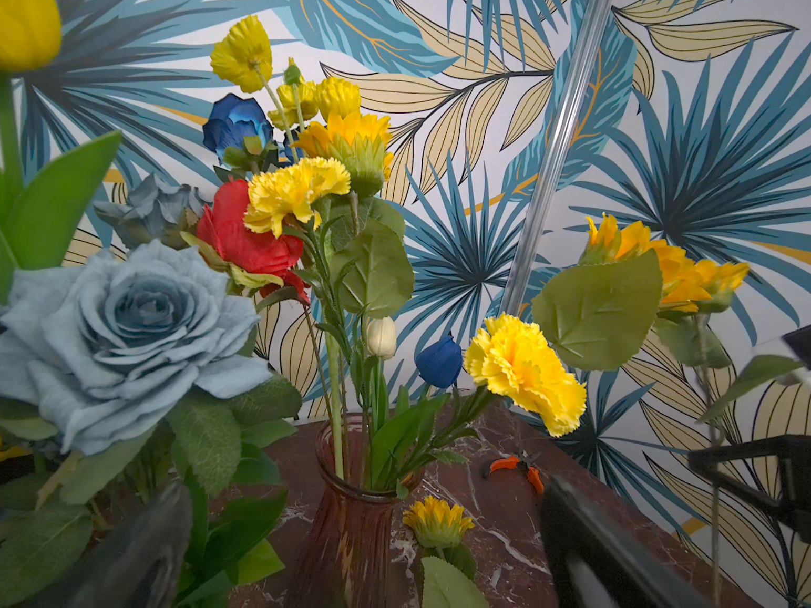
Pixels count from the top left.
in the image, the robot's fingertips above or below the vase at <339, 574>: above
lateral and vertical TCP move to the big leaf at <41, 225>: left: 4.9 in, then up: 1.9 in
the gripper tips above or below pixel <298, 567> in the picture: above
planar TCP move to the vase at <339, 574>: left: 0.9 in, then down: 10.2 in
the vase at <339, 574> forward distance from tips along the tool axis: 4.3 in
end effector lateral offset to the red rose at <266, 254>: left: 2.6 in
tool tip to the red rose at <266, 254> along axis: 6.2 in
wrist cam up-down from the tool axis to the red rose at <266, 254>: up: 0.1 in
